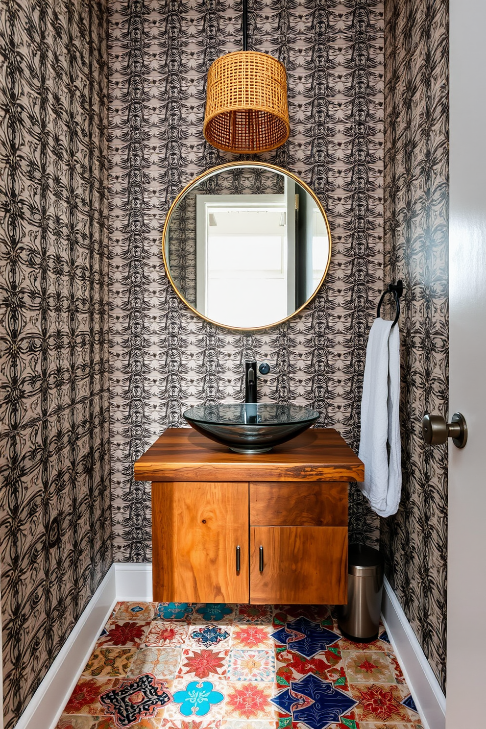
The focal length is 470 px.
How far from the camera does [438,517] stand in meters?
1.38

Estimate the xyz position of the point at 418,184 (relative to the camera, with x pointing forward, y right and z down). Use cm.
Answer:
(159, 60, -61)

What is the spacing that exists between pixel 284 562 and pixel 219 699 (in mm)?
475

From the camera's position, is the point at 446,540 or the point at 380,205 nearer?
the point at 446,540

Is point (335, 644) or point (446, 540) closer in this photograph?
point (446, 540)

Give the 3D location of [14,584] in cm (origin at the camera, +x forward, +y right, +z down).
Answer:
(122, -60, 58)

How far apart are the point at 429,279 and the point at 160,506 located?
1179mm

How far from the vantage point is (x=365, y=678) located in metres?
1.63

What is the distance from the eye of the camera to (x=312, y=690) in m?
1.57

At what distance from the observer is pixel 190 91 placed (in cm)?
206

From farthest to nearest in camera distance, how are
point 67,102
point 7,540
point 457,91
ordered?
point 67,102
point 7,540
point 457,91

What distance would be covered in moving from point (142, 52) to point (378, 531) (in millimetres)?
2381

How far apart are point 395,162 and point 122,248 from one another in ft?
3.98

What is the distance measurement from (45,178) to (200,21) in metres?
1.20

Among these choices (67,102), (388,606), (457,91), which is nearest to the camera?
(457,91)

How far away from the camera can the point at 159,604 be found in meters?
2.11

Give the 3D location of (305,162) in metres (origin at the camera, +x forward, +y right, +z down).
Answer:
(2.06, 0.28, -0.89)

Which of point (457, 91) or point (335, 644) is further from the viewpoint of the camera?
point (335, 644)

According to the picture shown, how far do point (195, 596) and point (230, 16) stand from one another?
238 centimetres

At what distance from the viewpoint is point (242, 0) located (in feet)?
6.63

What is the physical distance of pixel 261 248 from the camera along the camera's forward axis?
204 cm

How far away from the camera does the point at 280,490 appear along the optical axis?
163cm

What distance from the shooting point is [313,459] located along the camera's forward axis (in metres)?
1.64
